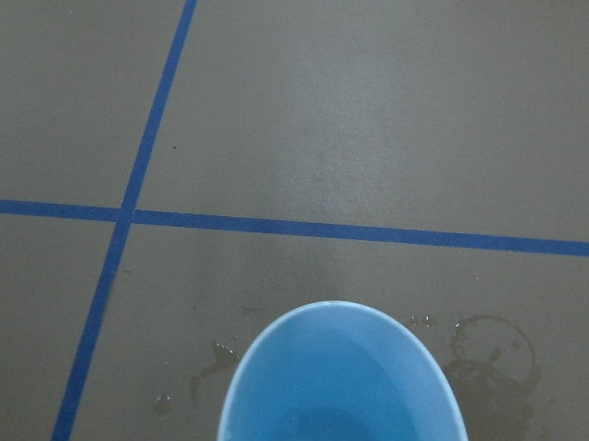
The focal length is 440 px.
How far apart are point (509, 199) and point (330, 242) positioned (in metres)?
0.126

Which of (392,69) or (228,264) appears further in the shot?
(392,69)

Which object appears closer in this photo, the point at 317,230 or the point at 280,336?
the point at 280,336

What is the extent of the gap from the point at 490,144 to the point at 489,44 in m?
0.101

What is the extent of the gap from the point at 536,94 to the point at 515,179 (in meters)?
0.082

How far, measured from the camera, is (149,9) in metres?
0.375

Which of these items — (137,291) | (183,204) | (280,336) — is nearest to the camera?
(280,336)

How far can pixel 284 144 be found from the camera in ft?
1.035

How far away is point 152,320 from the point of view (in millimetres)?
261

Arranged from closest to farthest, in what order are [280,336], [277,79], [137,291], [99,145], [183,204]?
[280,336] → [137,291] → [183,204] → [99,145] → [277,79]

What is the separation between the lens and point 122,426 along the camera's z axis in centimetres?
23.7

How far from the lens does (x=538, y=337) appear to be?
0.258m

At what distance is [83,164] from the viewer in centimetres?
30.8

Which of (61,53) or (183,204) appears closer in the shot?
(183,204)

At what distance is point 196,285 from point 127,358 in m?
0.056

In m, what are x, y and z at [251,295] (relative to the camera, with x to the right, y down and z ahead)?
(-0.026, 0.046, 0.268)

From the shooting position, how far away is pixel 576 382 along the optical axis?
0.247 metres

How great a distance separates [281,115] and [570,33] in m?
0.255

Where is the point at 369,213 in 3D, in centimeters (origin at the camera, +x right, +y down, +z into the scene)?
(5.0, -0.4, 29.2)

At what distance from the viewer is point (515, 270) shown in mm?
275

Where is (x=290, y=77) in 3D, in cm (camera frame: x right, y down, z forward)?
(-0.3, -11.1, 34.2)

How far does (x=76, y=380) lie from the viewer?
0.247 m

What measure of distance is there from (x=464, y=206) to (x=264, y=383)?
0.637 feet
